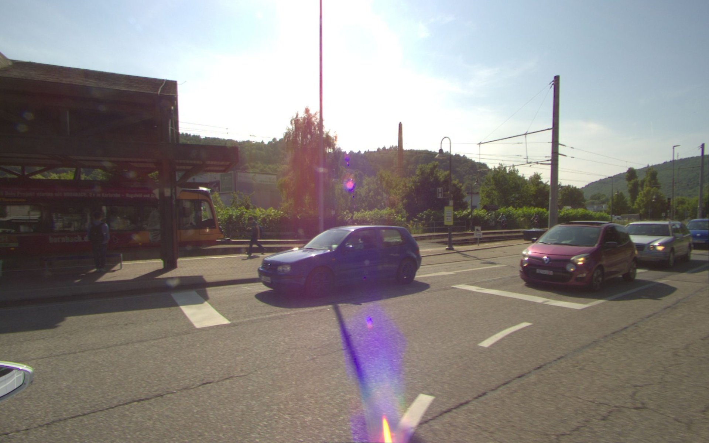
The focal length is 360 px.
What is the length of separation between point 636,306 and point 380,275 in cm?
489

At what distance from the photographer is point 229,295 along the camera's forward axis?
7.76 meters

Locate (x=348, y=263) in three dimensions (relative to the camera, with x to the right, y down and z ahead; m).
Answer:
(-0.14, 0.74, 7.82)

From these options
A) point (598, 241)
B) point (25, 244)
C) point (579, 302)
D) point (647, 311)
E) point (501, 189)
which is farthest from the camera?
point (501, 189)

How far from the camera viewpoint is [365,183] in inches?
2115

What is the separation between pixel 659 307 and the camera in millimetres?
6550

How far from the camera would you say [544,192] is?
213 ft

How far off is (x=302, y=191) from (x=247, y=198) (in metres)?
14.5

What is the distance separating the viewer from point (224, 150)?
1049 cm

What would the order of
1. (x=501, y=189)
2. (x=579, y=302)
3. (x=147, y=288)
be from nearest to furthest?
(x=579, y=302)
(x=147, y=288)
(x=501, y=189)

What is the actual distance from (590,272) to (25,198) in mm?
21309

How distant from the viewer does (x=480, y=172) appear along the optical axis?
30.8 metres

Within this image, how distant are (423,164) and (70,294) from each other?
121 feet

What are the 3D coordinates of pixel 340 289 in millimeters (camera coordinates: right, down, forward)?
(-342, 1366, 8342)

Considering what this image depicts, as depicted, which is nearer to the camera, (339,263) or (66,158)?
(339,263)

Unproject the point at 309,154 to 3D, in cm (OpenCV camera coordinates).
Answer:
(-459, -712, 3637)

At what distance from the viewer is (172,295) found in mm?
7797

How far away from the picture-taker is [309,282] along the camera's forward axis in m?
7.25

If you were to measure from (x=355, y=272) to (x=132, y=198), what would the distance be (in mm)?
14853

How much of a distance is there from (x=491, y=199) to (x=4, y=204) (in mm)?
62878

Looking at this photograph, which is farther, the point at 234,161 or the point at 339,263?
the point at 234,161

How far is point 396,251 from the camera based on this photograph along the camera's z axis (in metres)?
8.71

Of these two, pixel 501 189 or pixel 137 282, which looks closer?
pixel 137 282
